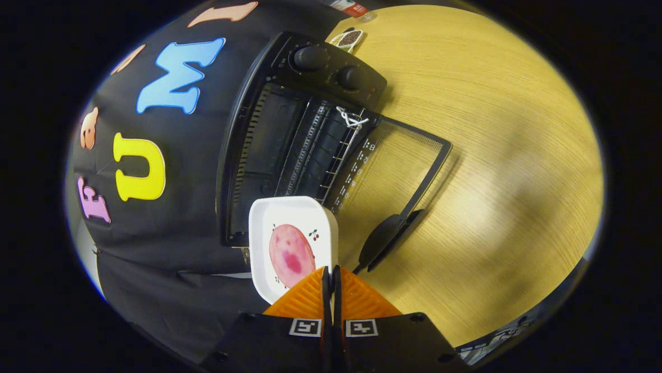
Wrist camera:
**Question:** Estimate how far from the lens the spot at pixel 186,250 is.
(a) 321 mm
(b) 684 mm
**Answer:** (b) 684 mm

**Question:** Along the viewing direction, how far away is the spot at pixel 273,329?
(a) 92 mm
(b) 50 mm
**Answer:** (b) 50 mm

**Question:** Give the range difference of the spot at pixel 410,101 relative to the spot at pixel 474,173.
(a) 31 mm
(b) 123 mm
(c) 61 mm
**Answer:** (c) 61 mm

**Question:** From the camera, how far is the spot at pixel 431,157?
(a) 188 mm
(b) 127 mm
**Answer:** (a) 188 mm

**Question:** Distance from camera: which is greater, the spot at pixel 202,257 or the spot at pixel 384,186?
(a) the spot at pixel 384,186
(b) the spot at pixel 202,257
**Answer:** (b) the spot at pixel 202,257

**Question:** How far are the spot at pixel 384,186 and the spot at pixel 273,329 from each other?
(a) 48 mm
(b) 103 mm
(c) 218 mm
(d) 464 mm
**Answer:** (c) 218 mm

**Question:** How far from the spot at pixel 202,257 is the spot at pixel 186,250?
(a) 53 mm
(b) 109 mm
(c) 26 mm
**Answer:** (b) 109 mm

